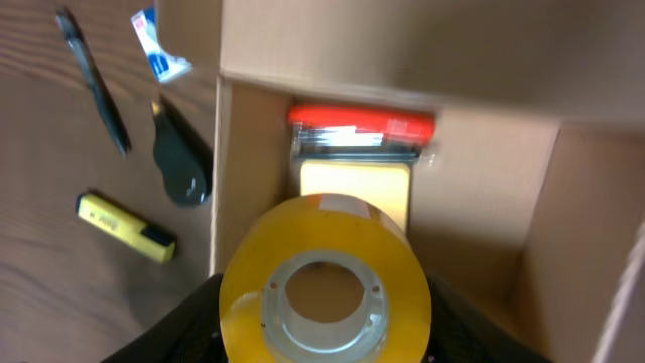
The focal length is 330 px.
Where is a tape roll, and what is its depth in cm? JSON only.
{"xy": [326, 233], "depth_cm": 7.4}
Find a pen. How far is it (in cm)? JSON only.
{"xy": [106, 106], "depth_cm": 30.1}
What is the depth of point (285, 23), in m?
0.144
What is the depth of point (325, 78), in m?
0.145
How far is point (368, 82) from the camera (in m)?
0.140
